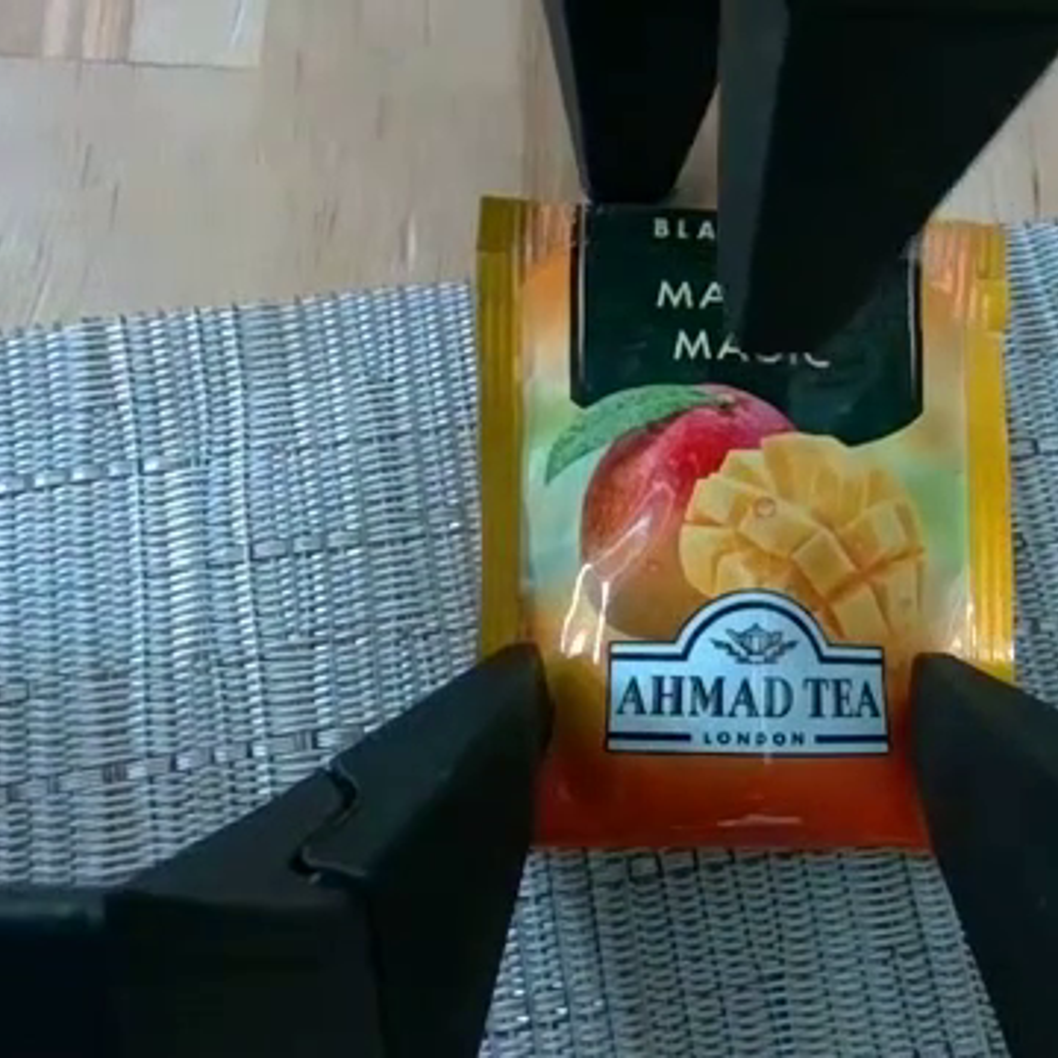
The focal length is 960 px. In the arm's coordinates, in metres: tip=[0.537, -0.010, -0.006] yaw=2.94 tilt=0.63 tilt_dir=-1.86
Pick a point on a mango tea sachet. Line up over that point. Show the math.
Mango tea sachet: at (733, 589)
Going straight down, the gripper lands at: (741, 702)
Gap right in the image ≈ -0.001 m
Gap up in the image ≈ 0.011 m
Image right, in the arm's axes = (cos(yaw), sin(yaw)) = (cos(2.94), sin(2.94)) = (-0.980, 0.200)
Image up, in the arm's axes = (-sin(yaw), cos(yaw)) = (-0.200, -0.980)
Move = gap right * image right + gap up * image up = -0.001 * (-0.980, 0.200) + 0.011 * (-0.200, -0.980) = (-0.001, -0.011) m
New position = tip + move = (0.537, -0.010) + (-0.001, -0.011) = (0.536, -0.021) m
Length of the move = sqrt((-0.001)^2 + (-0.011)^2) = 0.011 m
Lined up to begin with (within 0.02 m)? 0.011 < 0.02, so yes
